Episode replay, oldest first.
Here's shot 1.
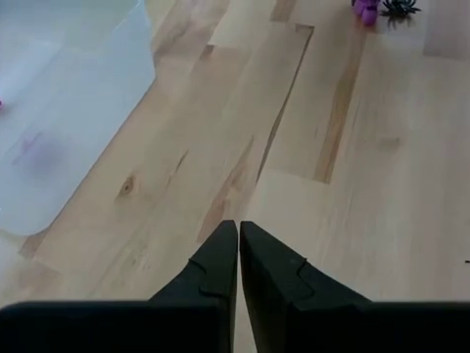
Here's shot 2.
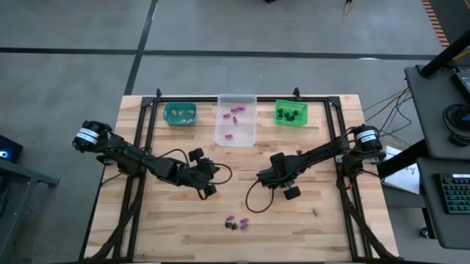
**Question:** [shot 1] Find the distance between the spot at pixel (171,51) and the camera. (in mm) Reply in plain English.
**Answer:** It's 285 mm away.

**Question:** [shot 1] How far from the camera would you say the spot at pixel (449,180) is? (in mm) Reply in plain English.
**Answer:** I'd say 202 mm.

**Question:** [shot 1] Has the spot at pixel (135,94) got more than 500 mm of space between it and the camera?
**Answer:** no

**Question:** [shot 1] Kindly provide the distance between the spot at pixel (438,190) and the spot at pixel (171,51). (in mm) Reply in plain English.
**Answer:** Straight line: 233 mm.

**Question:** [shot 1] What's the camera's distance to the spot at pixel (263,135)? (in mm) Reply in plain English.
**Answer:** The depth is 229 mm.

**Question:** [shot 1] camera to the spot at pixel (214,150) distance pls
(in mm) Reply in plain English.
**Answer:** It's 225 mm away.

